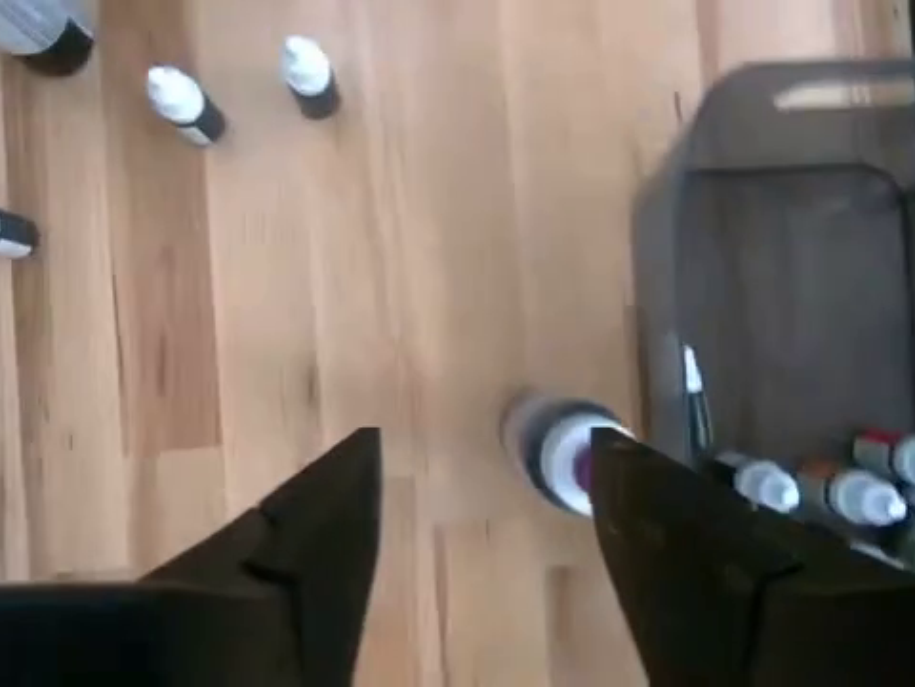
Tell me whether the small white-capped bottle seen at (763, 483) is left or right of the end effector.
Looks like right.

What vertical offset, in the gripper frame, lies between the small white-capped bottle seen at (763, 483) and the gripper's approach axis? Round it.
Go 7 centimetres down.

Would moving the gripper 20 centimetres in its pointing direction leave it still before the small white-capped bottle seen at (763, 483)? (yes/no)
No

